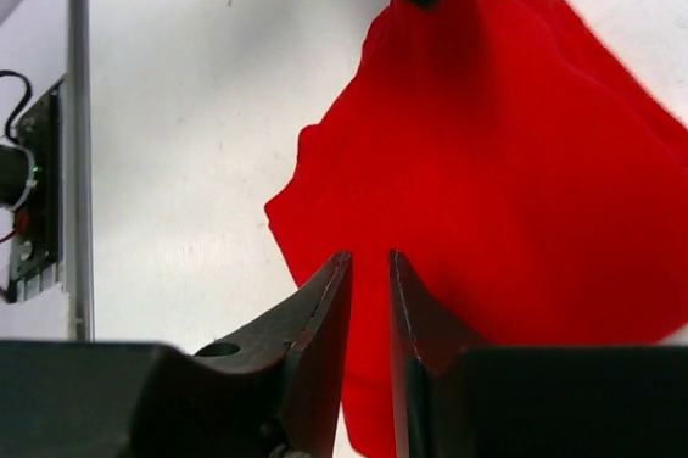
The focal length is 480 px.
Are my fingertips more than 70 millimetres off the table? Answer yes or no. yes
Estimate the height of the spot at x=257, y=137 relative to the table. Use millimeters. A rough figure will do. 0 millimetres
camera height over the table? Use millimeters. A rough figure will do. 227 millimetres
